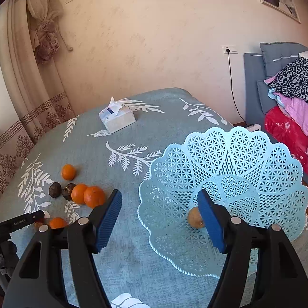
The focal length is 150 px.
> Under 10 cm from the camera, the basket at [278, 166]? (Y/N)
N
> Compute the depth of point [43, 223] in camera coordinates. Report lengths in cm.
It's about 21.7 cm away.
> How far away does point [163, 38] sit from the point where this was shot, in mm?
That's 915 mm.
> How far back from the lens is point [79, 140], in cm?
About 46.3 cm.
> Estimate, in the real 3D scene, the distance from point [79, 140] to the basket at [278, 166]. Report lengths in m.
About 0.542 m, straight-line.
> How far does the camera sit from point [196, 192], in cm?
It's about 21.5 cm away.
